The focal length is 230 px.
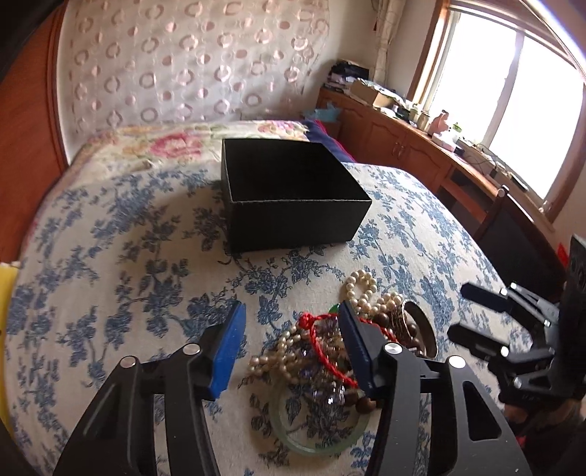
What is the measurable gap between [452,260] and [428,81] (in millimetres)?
2013

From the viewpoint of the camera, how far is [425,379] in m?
0.059

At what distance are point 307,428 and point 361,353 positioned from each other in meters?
0.086

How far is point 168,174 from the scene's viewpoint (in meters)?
0.256

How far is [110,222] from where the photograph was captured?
0.605ft

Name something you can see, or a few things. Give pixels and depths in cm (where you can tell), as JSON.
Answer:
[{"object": "pale green bangle", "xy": [319, 439]}, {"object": "open black box", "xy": [289, 197]}, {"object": "low wooden cabinet", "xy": [421, 153], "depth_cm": 115.4}]

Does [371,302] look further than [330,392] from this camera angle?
Yes

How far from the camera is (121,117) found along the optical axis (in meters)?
1.230

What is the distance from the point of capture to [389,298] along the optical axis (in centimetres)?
18.8

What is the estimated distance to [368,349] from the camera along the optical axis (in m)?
0.076

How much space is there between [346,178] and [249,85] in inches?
76.88

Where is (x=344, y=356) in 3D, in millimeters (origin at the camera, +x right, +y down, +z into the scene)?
(32, 68, 129)

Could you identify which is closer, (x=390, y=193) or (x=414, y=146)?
(x=390, y=193)

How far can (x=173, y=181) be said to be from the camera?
249 mm

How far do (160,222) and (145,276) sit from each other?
6.6 centimetres

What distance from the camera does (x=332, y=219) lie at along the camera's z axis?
0.199m

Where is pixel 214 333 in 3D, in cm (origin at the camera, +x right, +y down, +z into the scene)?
(-3.2, 3.4, 8.3)

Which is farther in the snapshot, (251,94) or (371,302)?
(251,94)
